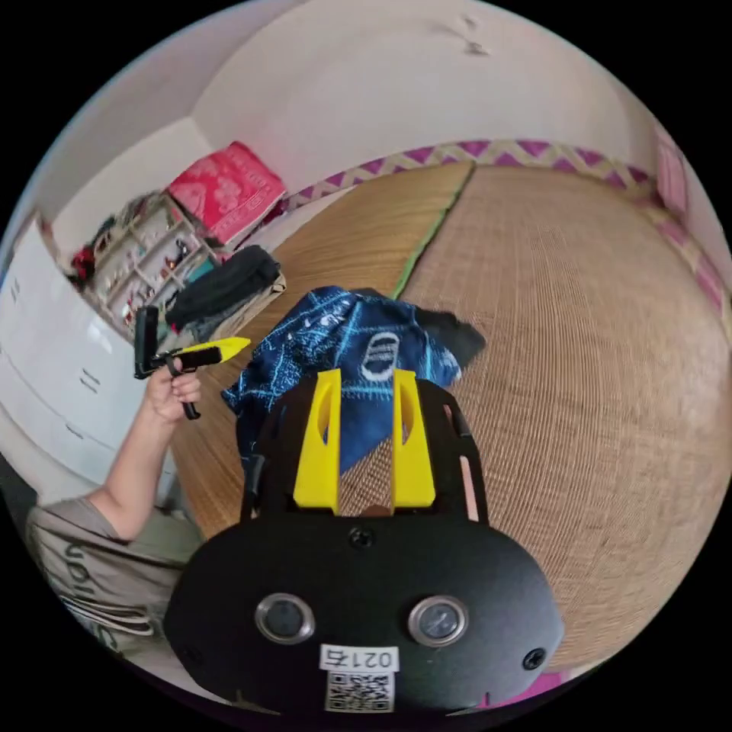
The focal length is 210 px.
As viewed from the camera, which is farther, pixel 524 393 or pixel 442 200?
pixel 442 200

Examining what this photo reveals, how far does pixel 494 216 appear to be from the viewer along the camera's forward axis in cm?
87.0

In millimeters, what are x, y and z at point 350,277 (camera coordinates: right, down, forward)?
(-80, -449, 956)

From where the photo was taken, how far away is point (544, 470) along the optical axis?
323 millimetres

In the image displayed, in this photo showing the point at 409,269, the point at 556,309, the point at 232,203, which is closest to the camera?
the point at 556,309

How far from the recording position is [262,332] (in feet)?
3.23

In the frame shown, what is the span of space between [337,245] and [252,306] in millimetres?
672

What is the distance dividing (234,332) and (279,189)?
3.82m

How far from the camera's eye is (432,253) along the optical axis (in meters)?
0.84

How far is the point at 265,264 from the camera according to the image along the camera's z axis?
3.396ft

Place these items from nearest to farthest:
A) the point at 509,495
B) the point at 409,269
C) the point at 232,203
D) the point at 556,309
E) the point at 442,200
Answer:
1. the point at 509,495
2. the point at 556,309
3. the point at 409,269
4. the point at 442,200
5. the point at 232,203

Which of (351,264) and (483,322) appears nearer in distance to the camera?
(483,322)

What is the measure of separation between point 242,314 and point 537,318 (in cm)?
137.0

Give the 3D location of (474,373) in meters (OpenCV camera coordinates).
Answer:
(0.272, 0.001, 0.503)

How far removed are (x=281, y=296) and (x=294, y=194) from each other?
3626 mm

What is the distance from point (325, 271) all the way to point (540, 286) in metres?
1.02

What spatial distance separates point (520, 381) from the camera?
443 millimetres

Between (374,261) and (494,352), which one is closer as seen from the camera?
(494,352)

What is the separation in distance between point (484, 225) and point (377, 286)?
0.69 meters

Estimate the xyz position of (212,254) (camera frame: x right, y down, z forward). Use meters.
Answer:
(-2.957, -2.257, 3.071)

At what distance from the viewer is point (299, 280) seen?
1166 millimetres

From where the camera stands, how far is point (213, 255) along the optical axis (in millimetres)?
3085

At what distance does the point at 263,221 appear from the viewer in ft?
10.40
